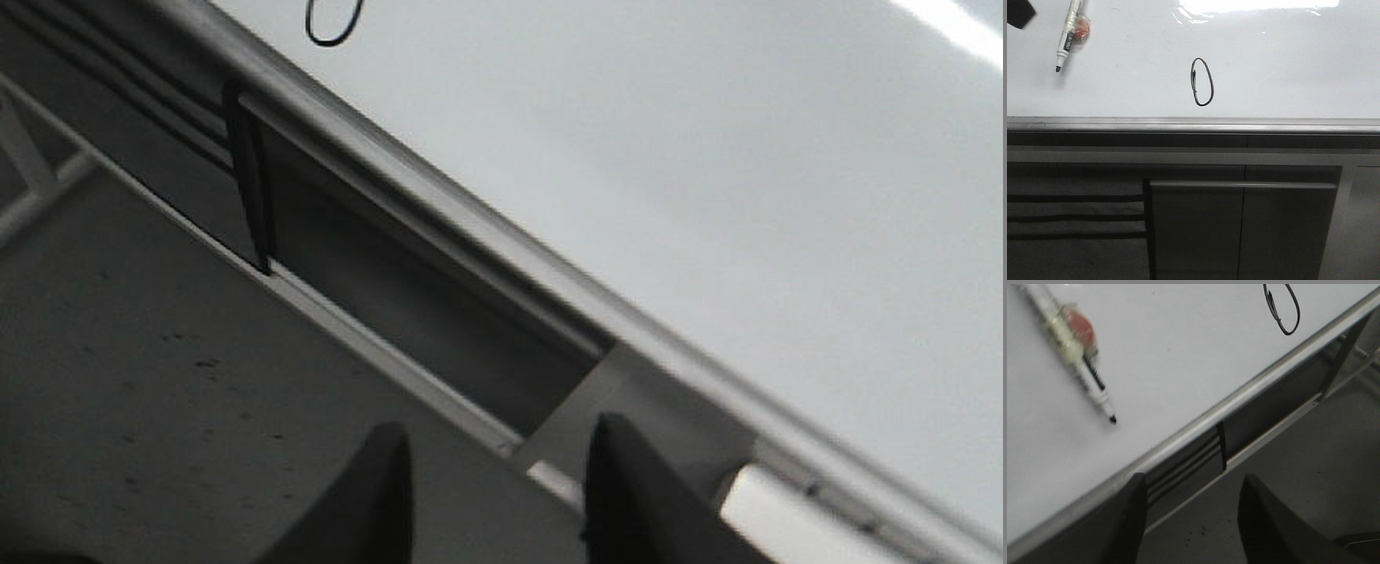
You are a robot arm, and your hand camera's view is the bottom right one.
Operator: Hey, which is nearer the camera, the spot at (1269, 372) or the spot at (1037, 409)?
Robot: the spot at (1037, 409)
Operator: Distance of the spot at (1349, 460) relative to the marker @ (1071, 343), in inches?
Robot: about 42.7 inches
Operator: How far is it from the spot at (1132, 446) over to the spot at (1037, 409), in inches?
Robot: about 3.3 inches
